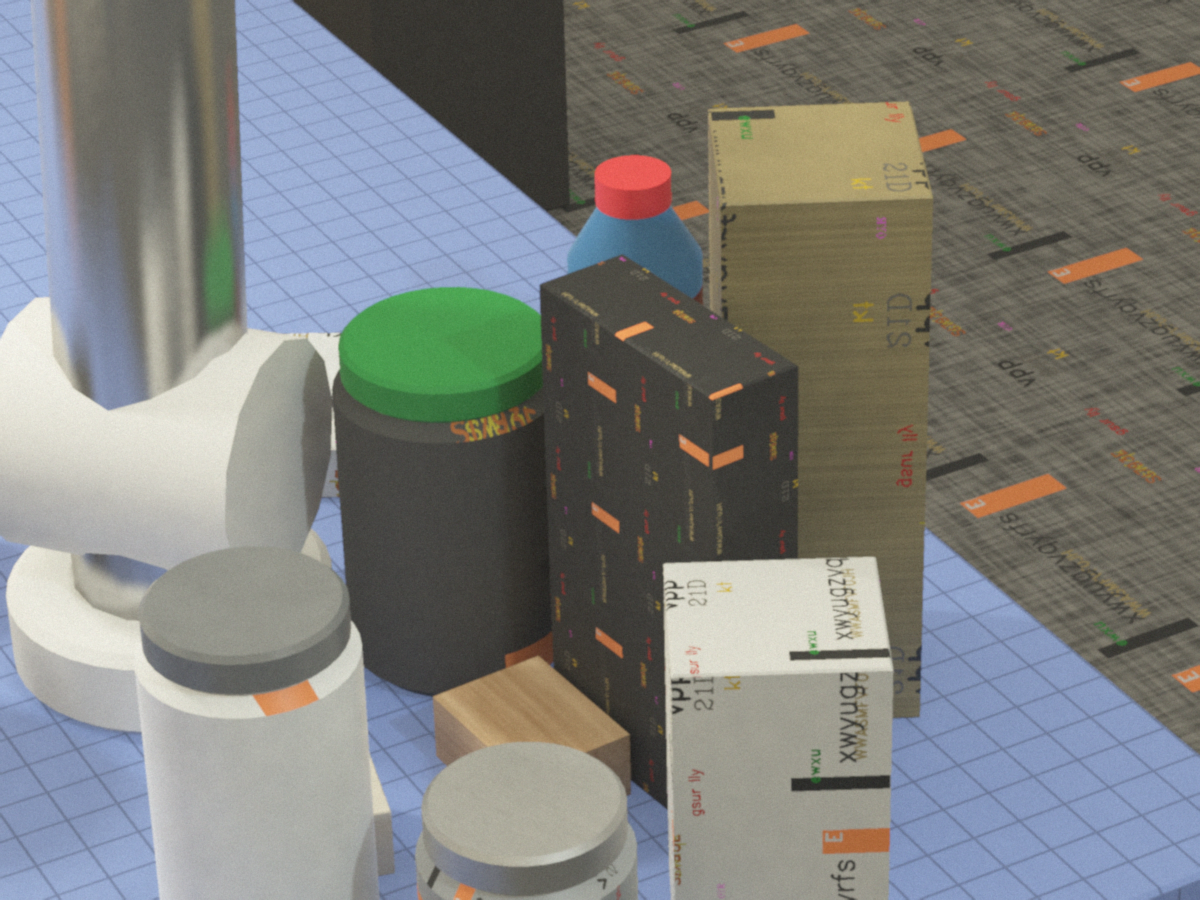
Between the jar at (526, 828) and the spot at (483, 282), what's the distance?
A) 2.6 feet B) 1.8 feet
B) 1.8 feet
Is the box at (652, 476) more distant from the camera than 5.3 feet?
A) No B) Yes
A) No
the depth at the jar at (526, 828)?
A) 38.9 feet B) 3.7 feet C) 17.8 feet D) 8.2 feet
B) 3.7 feet
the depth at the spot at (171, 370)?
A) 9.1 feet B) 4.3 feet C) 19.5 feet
B) 4.3 feet
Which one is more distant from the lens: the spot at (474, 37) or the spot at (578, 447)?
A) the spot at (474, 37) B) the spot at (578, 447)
A) the spot at (474, 37)
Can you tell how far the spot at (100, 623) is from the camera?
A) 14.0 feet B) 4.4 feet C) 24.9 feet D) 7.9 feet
B) 4.4 feet
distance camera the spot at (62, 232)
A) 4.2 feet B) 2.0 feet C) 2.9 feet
A) 4.2 feet
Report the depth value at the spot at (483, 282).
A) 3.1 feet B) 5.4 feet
B) 5.4 feet
